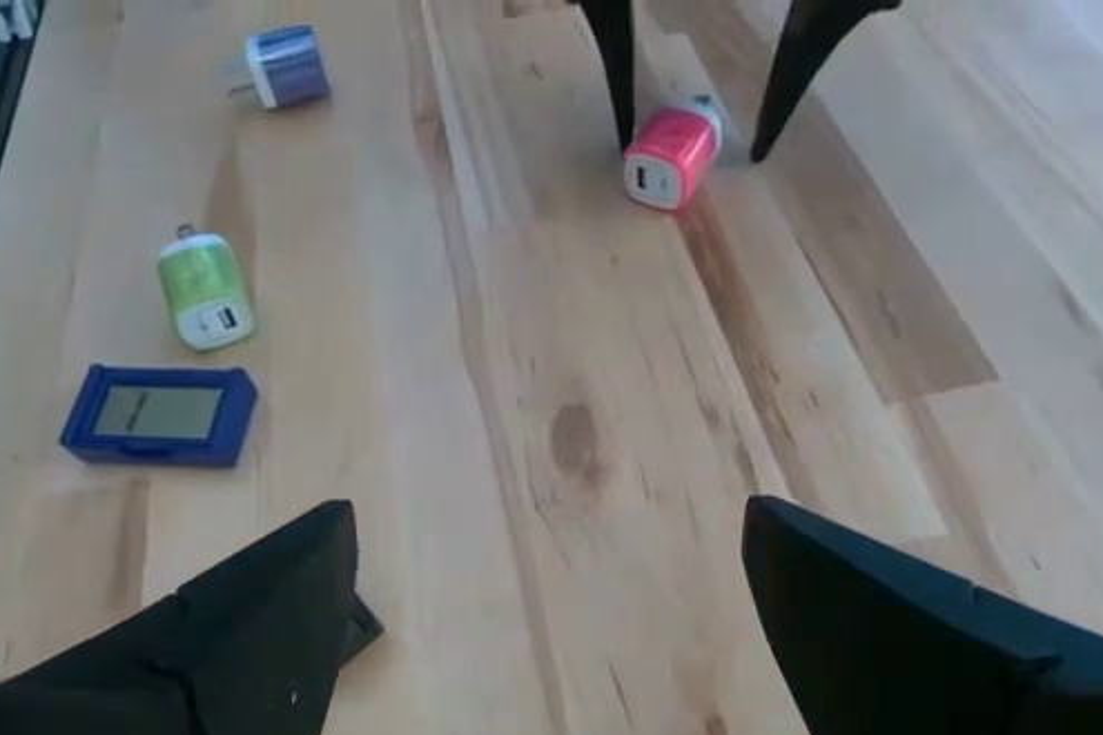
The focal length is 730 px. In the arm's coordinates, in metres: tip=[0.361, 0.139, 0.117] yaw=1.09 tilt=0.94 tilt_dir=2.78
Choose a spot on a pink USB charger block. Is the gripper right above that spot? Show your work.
Pink USB charger block: at (671, 154)
Spot straight below the gripper: (599, 690)
Gap right in the picture ≈ 0.043 m
Gap up in the picture ≈ 0.195 m
Picture right, in the arm's axes = (cos(yaw), sin(yaw)) = (cos(1.09), sin(1.09)) = (0.462, 0.887)
Picture up, in the arm's axes = (-sin(yaw), cos(yaw)) = (-0.887, 0.462)
Move = gap right × picture right + gap up × picture up = 0.043 × (0.462, 0.887) + 0.195 × (-0.887, 0.462) = (-0.153, 0.128) m
New position = tip + move = (0.361, 0.139) + (-0.153, 0.128) = (0.208, 0.267) m
Distance to move = √((-0.153)² + 0.128²) = 0.199 m
Lined up (within 0.02 m)? 0.199 ≥ 0.02, so no
